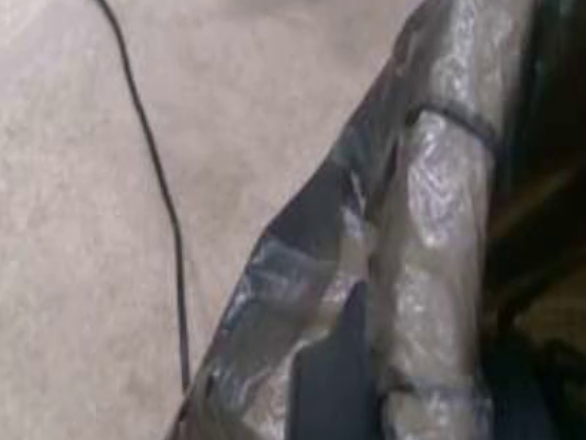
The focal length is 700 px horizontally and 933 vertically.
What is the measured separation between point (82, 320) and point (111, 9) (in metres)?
0.331

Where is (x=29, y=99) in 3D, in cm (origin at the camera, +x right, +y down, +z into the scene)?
(-28.2, -9.6, 78.1)

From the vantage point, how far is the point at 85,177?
71.2 centimetres

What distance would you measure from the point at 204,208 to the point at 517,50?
55.1cm

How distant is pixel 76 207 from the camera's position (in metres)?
0.694

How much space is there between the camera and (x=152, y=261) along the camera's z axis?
64.8 centimetres

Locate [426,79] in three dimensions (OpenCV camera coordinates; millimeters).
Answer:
(25, -20, 133)

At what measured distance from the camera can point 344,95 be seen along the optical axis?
719 mm

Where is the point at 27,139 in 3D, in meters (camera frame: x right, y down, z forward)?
(-0.273, -0.061, 0.749)

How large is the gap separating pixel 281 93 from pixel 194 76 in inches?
3.91

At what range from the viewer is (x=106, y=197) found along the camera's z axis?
0.695m

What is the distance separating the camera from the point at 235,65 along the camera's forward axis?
766mm

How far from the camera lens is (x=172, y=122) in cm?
73.5

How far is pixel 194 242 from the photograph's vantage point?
0.652 metres

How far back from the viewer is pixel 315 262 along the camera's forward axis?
0.166 meters

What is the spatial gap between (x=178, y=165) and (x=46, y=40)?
238 millimetres
